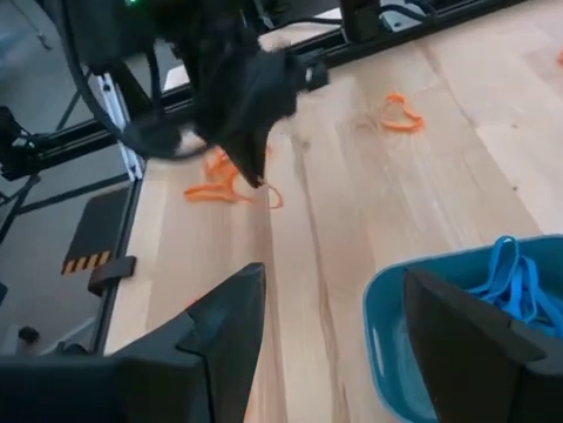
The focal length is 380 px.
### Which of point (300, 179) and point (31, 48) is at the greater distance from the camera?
point (31, 48)

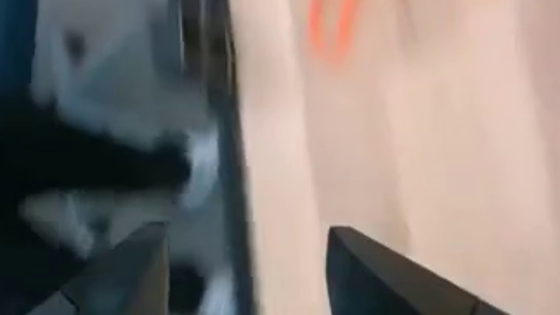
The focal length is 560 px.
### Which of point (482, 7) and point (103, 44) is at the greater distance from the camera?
point (103, 44)

